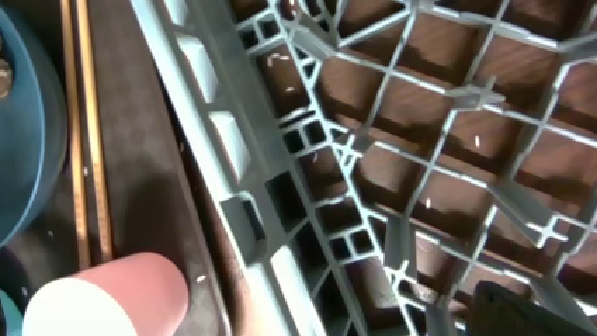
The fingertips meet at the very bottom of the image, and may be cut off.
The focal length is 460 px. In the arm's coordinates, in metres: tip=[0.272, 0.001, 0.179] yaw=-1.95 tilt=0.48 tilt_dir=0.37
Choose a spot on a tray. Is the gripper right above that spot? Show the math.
Tray: at (151, 200)
Spot straight below the gripper: (341, 192)
Error right in the image ≈ -0.132 m
Error up in the image ≈ -0.015 m
Image right, in the arm's axes = (cos(yaw), sin(yaw)) = (cos(-1.95), sin(-1.95)) = (-0.370, -0.929)
Image up, in the arm's axes = (-sin(yaw), cos(yaw)) = (0.929, -0.370)
Move = error right × image right + error up × image up = -0.132 × (-0.370, -0.929) + (-0.015) × (0.929, -0.370) = (0.035, 0.128) m
Goal = tip + move = (0.272, 0.001) + (0.035, 0.128) = (0.307, 0.129) m
Distance to move = √(0.035² + 0.128²) = 0.133 m
Lined up (within 0.02 m)? 0.133 ≥ 0.02, so no
